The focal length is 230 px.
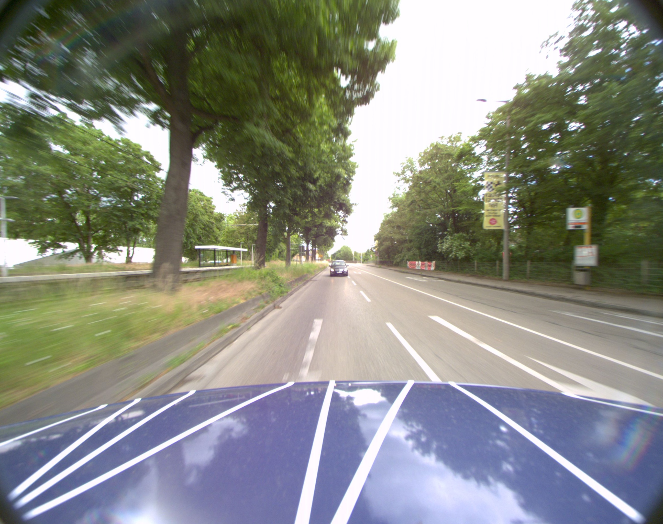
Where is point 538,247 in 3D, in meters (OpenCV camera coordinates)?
(11.74, -0.99, 13.31)

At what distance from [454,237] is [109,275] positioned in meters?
28.3

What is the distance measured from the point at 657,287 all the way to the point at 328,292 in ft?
40.1

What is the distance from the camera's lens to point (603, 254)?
32.7 ft

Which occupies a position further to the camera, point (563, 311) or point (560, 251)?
point (560, 251)

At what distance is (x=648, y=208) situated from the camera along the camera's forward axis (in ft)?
29.6

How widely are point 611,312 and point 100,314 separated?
41.3 ft

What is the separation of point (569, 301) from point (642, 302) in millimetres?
1969

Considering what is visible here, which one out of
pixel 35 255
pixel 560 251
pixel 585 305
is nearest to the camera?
pixel 585 305

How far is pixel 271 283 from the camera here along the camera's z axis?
9.54 m

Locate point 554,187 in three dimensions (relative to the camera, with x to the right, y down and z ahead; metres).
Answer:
(10.80, -3.73, 11.35)

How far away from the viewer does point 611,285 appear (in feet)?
30.7

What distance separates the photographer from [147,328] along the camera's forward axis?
157 inches

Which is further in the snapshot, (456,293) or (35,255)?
(35,255)

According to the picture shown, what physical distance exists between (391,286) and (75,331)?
13069mm

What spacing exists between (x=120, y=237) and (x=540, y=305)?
111 feet

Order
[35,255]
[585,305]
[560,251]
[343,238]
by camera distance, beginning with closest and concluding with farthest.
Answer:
[585,305] < [560,251] < [35,255] < [343,238]

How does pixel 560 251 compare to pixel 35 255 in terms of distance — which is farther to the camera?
pixel 35 255

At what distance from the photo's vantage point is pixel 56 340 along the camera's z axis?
2562 millimetres

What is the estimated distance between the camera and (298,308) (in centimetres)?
829

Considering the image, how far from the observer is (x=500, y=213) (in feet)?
48.2

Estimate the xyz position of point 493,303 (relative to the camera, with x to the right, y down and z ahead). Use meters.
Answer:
(5.97, 1.46, 8.67)

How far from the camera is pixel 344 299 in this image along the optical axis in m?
9.77
